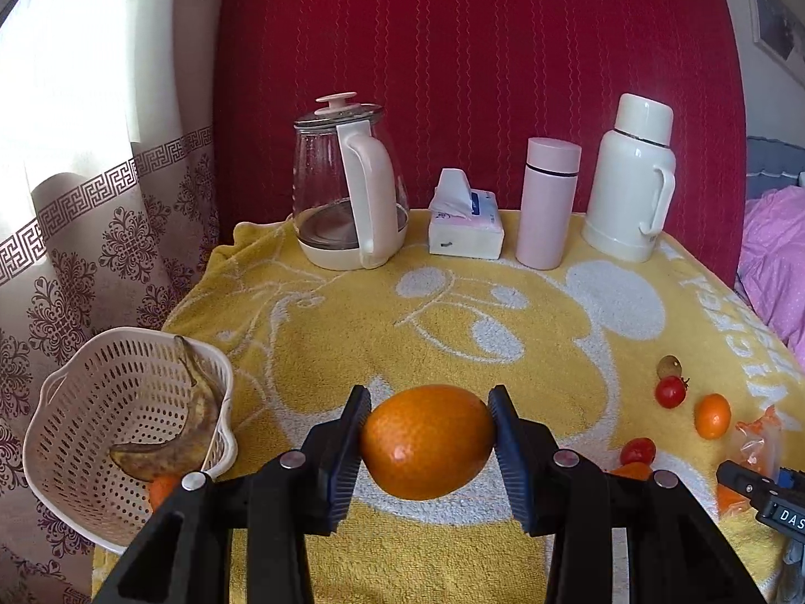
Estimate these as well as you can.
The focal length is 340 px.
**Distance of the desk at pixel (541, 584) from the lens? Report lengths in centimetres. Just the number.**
15

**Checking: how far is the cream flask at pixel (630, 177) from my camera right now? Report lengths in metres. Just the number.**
0.39

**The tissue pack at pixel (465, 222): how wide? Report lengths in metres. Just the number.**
0.09

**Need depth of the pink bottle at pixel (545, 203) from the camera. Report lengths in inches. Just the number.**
15

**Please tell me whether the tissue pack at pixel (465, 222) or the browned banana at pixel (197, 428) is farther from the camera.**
tissue pack

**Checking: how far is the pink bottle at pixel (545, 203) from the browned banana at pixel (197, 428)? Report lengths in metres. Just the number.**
0.40

